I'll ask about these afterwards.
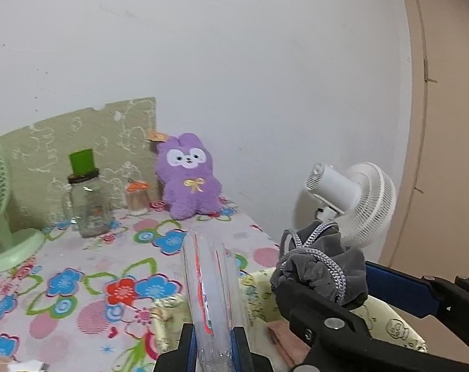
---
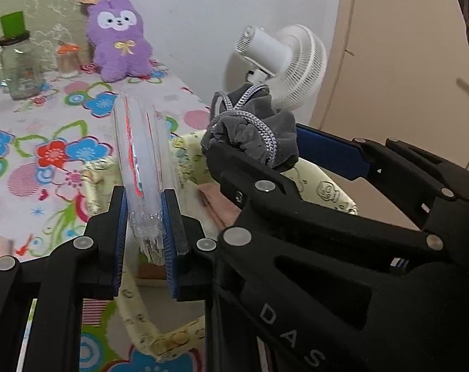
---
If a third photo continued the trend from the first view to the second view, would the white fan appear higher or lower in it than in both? higher
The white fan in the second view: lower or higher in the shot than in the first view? higher
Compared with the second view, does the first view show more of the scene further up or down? up
